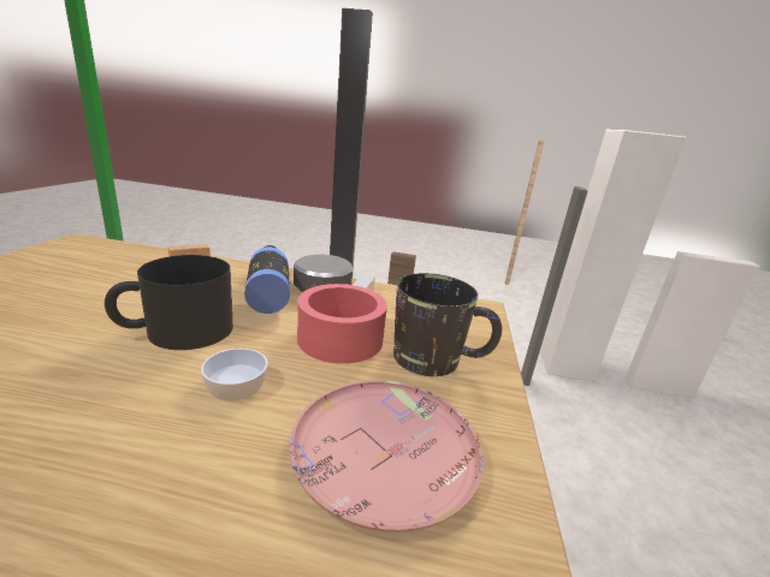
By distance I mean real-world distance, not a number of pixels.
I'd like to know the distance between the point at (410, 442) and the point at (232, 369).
18.1 centimetres
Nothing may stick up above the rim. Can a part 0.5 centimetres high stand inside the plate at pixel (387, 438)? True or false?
true
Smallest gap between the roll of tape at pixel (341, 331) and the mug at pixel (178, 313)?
7.3 centimetres
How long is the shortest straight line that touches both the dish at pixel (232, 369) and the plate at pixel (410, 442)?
5.2 centimetres
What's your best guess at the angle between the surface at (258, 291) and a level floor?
90°
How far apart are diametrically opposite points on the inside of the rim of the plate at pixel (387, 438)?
14.0 centimetres
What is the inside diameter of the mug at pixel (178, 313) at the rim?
8.5 centimetres
